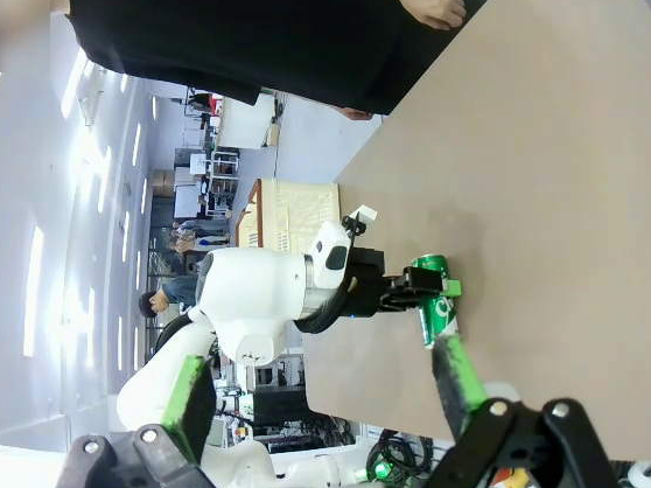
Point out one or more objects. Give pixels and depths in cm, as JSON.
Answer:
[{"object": "can", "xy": [433, 307], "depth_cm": 57.6}]

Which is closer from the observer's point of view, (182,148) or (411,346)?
(411,346)

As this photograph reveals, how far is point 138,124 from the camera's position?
16.236 ft

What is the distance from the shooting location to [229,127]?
161.94 inches

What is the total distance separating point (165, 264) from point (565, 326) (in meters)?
5.331

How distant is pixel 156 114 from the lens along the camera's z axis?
5.091m

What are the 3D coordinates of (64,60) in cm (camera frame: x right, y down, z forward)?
(-246.0, -171.8, 317.8)

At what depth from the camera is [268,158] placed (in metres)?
4.928

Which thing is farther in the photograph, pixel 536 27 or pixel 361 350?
pixel 361 350

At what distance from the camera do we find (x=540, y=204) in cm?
43.9

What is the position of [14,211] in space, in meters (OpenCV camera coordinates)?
(-2.416, -0.240, 2.652)

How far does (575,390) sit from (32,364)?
146.47 inches

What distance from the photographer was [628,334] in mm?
322

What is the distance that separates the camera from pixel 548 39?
1.339 feet

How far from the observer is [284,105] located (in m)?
4.640

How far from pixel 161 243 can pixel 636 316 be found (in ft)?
17.778

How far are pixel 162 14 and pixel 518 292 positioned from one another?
66.2 centimetres

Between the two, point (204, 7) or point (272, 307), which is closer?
point (272, 307)
